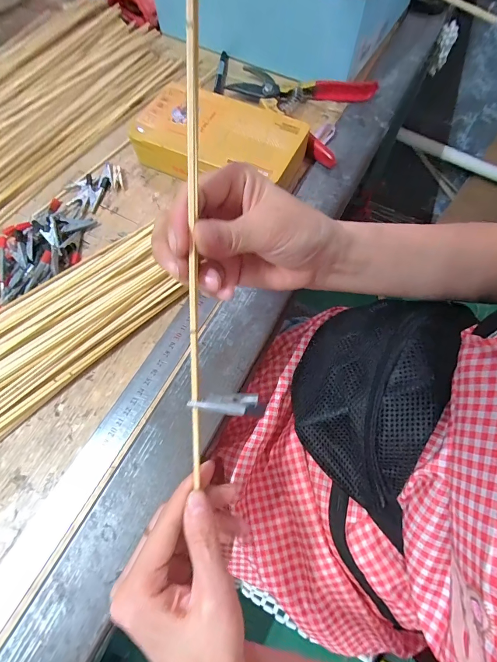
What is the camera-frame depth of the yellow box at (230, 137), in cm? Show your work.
Edge pixels: (134, 119), (305, 171)
Real size across the view ≈ 20.5 cm
Size in the image = √((305 - 134)² + (171 - 119)²) = 179 px
Focal length ≈ 310 px
Depth = focal length × real size / size in the image = 310 × 20.5 / 179 = 35.5 cm
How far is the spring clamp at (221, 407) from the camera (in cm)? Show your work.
Edge pixels: (187, 405), (265, 405)
Real size across the view ≈ 4.7 cm
Size in the image = 265 - 187 = 78 px
Depth = focal length × real size / size in the image = 310 × 4.7 / 78 = 18.7 cm
